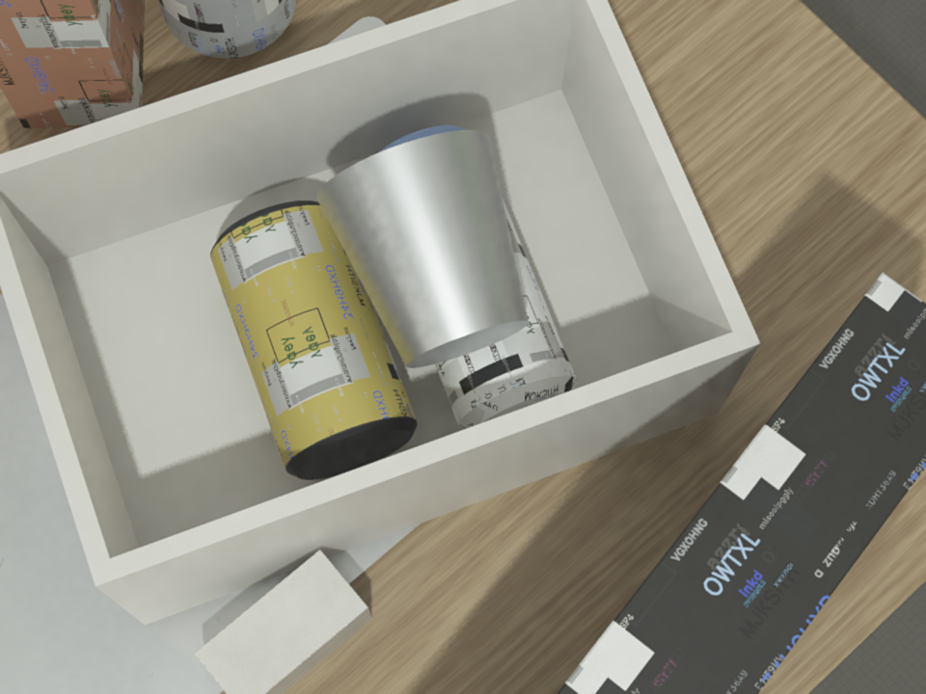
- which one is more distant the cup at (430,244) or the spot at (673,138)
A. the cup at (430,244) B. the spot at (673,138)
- B
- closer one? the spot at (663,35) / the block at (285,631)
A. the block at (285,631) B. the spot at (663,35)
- A
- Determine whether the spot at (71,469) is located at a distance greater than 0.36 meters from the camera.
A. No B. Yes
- B
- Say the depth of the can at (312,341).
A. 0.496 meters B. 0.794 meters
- B
